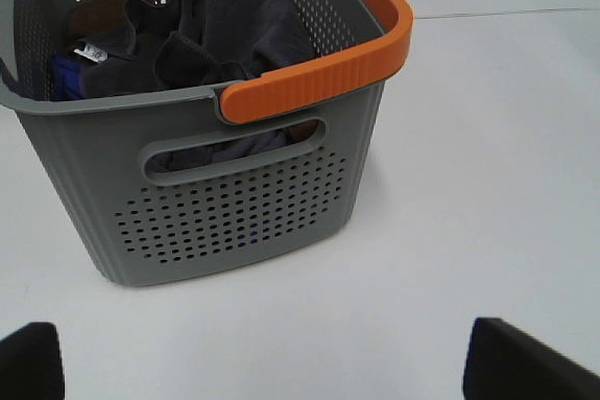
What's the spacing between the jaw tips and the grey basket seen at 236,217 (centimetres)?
25.9 centimeters
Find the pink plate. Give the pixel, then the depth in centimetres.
No pink plate in view, so I can't say.
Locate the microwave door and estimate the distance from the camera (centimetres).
I can't spot any microwave door.
